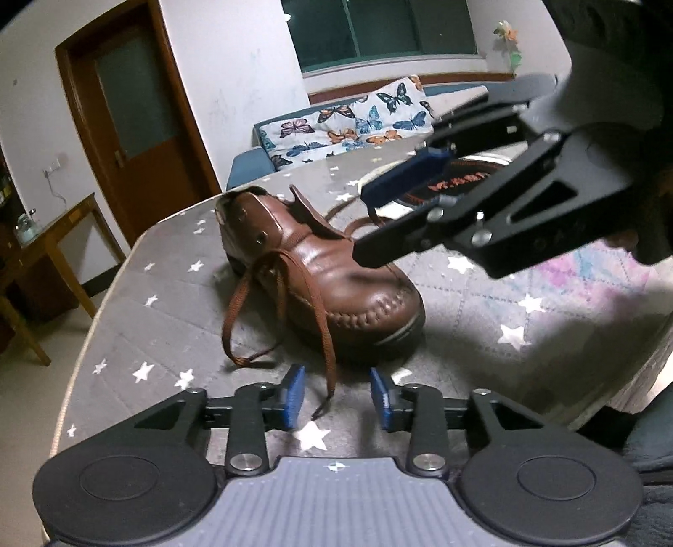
Pick the nearer of the surface at x=384, y=124 and the surface at x=502, y=256.
A) the surface at x=502, y=256
B) the surface at x=384, y=124
Answer:
A
Camera distance of the surface at x=598, y=367?
A) 11 cm
B) 15 cm
Answer:
B
I want to know how far the surface at x=250, y=176 is from the camera.
A) 270 cm
B) 542 cm
C) 134 cm
Answer:
C
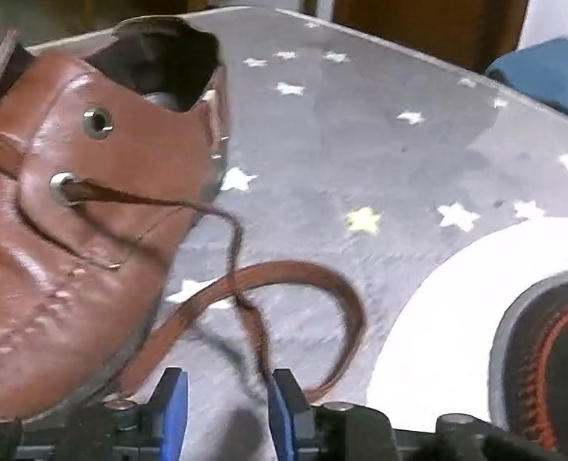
Pick the nearer of the surface at x=164, y=1 and the surface at x=476, y=20.
A) the surface at x=476, y=20
B) the surface at x=164, y=1
Answer:
A
Camera distance of the surface at x=207, y=414?
A) 33 cm
B) 61 cm
C) 113 cm
D) 18 cm
Answer:
D
I want to know how far the surface at x=539, y=68 is from the camera.
A) 220 cm
B) 120 cm
Answer:
B
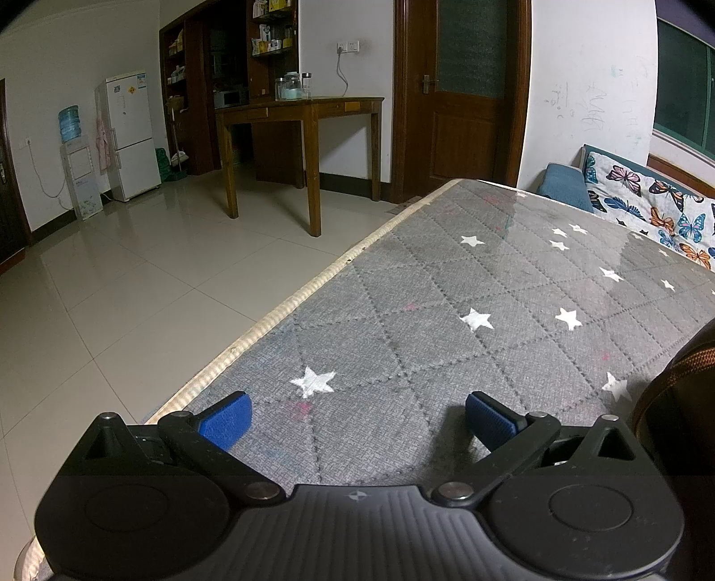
Pick the nearer of the surface at x=418, y=306 and the surface at x=280, y=288.
A) the surface at x=418, y=306
B) the surface at x=280, y=288
Answer:
A
Camera distance of the surface at x=183, y=157?
A) 487 cm
B) 308 cm
Answer:
B
I want to know how far the surface at x=168, y=359 is from the camera.
A) 53 cm
B) 431 cm
C) 106 cm
D) 214 cm
Answer:
C
